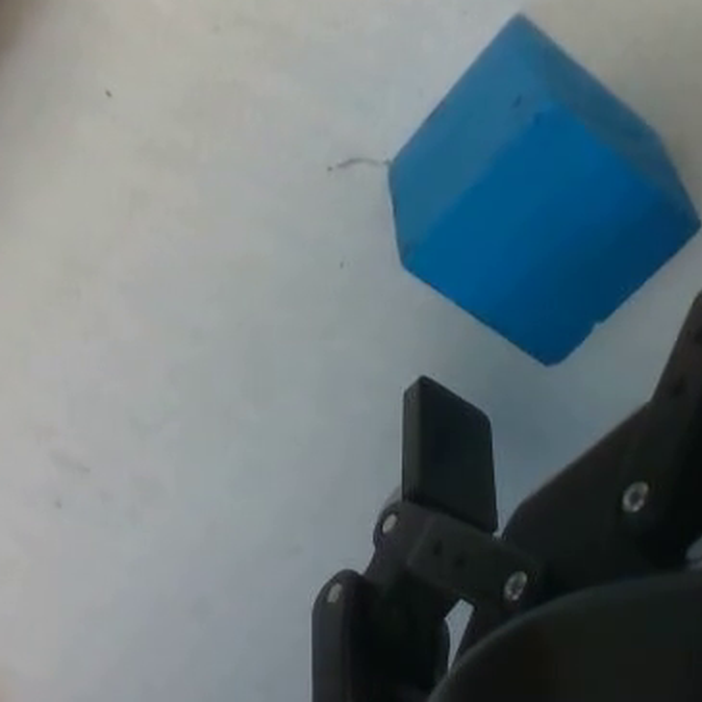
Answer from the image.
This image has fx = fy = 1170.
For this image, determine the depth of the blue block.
About 253mm.
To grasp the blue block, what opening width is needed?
About 67mm.
